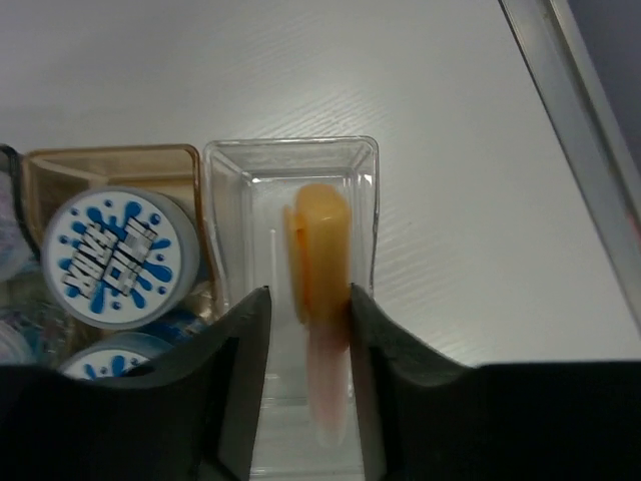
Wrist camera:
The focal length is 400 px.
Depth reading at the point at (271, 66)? 24 centimetres.
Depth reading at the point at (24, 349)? 19 centimetres.
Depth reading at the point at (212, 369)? 8 centimetres.
